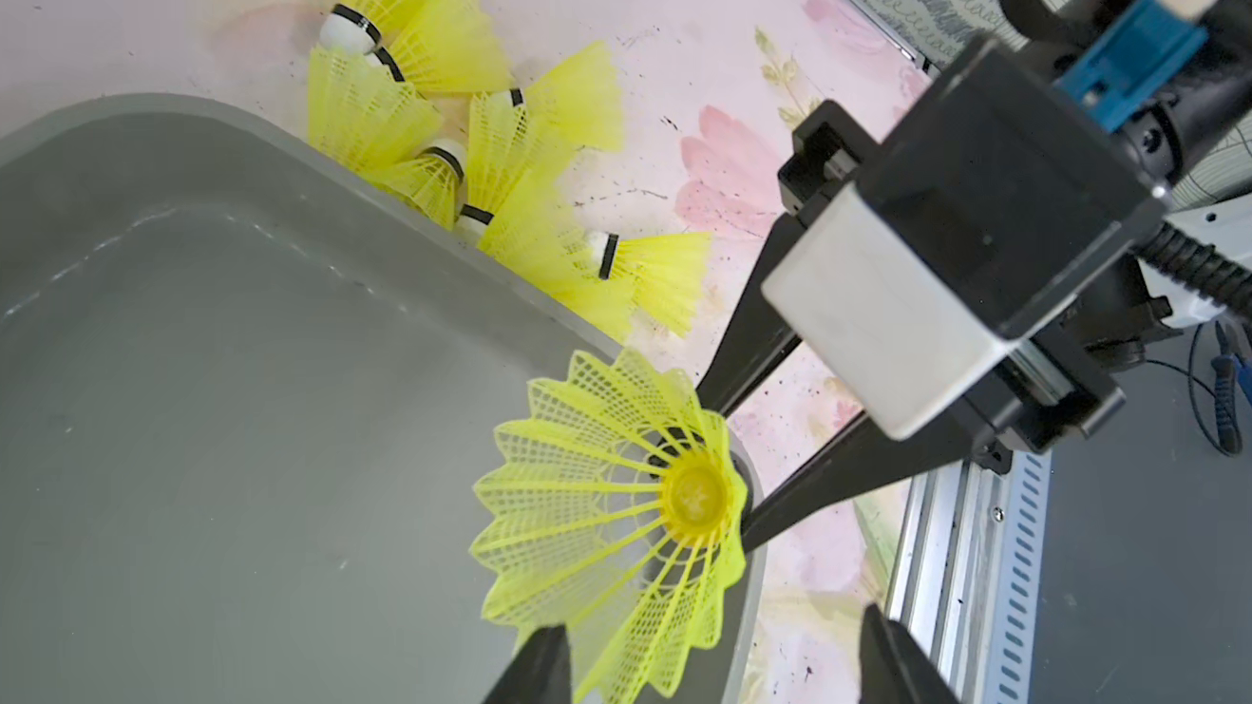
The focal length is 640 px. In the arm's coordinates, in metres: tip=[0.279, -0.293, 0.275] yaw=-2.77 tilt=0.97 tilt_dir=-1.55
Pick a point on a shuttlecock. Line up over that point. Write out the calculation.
Shuttlecock: pixel (608, 542)
Where the gripper would land: (477, 622)
Offset right in the image ~ 0.000 m
Offset up in the image ~ 0.019 m
Image right, in the arm's axes = (cos(yaw), sin(yaw)) = (cos(-2.77), sin(-2.77)) = (-0.932, -0.363)
Image up, in the arm's axes = (-sin(yaw), cos(yaw)) = (0.363, -0.932)
Move = offset right * image right + offset up * image up = 0.000 * (-0.932, -0.363) + 0.019 * (0.363, -0.932) = (0.007, -0.018) m
Target = tip + move = (0.279, -0.293) + (0.007, -0.018) = (0.286, -0.311) m
Distance to move = sqrt(0.007**2 + (-0.018)**2) = 0.019 m
Lined up already (within 0.02 m)? 0.019 < 0.02, so yes
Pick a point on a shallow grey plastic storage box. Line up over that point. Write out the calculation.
Shallow grey plastic storage box: pixel (171, 372)
Where the gripper would land: (477, 622)
Offset right in the image ~ -0.142 m
Offset up in the image ~ 0.094 m
Image right, in the arm's axes = (cos(yaw), sin(yaw)) = (cos(-2.77), sin(-2.77)) = (-0.932, -0.363)
Image up, in the arm's axes = (-sin(yaw), cos(yaw)) = (0.363, -0.932)
Move = offset right * image right + offset up * image up = -0.142 * (-0.932, -0.363) + 0.094 * (0.363, -0.932) = (0.166, -0.036) m
Target = tip + move = (0.279, -0.293) + (0.166, -0.036) = (0.445, -0.329) m
Distance to move = sqrt(0.166**2 + (-0.036)**2) = 0.170 m
Lined up already (within 0.02 m)? 0.170 >= 0.02, so no
